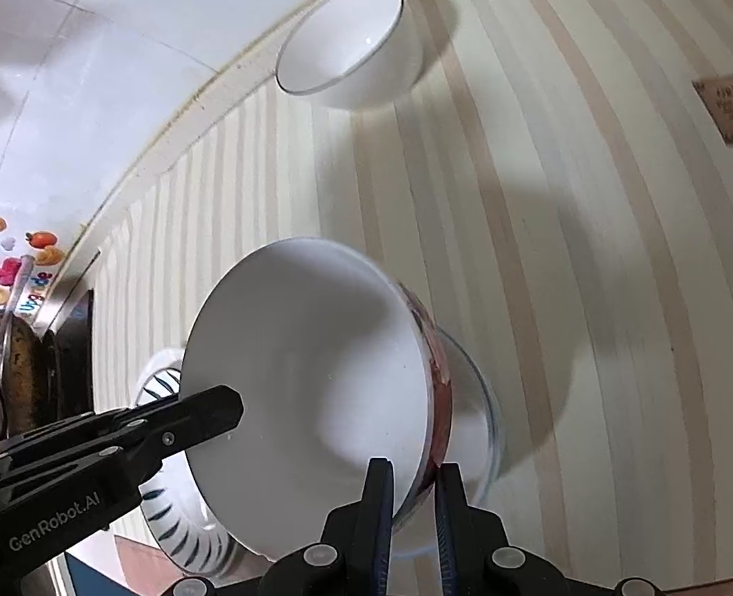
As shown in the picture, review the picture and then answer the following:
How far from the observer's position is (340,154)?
1.104ft

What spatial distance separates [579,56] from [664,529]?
0.301m

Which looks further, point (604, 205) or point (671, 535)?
point (604, 205)

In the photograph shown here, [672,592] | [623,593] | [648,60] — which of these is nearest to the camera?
[623,593]

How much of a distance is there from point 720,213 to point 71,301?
3.245 ft

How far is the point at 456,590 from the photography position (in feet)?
0.207

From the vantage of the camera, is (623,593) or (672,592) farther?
(672,592)

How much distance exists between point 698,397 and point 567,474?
0.275 feet

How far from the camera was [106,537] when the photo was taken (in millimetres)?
536

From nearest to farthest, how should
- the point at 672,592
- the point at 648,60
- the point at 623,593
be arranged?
the point at 623,593 < the point at 672,592 < the point at 648,60

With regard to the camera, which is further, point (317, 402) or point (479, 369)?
point (479, 369)

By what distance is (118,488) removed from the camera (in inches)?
4.23

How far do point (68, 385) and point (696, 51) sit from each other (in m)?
0.916

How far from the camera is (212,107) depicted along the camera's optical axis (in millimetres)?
451

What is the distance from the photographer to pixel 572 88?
235mm

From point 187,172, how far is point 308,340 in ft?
1.352

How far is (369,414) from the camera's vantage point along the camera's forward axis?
0.557 feet

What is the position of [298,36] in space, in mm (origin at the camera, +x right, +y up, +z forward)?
(-65, 234, 325)

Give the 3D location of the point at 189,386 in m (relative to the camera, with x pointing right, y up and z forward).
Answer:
(-0.079, -0.037, 0.177)

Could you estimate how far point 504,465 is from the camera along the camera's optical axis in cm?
22.0

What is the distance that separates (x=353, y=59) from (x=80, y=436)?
36.1 centimetres

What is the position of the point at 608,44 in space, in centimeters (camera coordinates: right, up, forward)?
(15.7, 18.5, 22.4)

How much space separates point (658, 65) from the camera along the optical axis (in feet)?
0.665
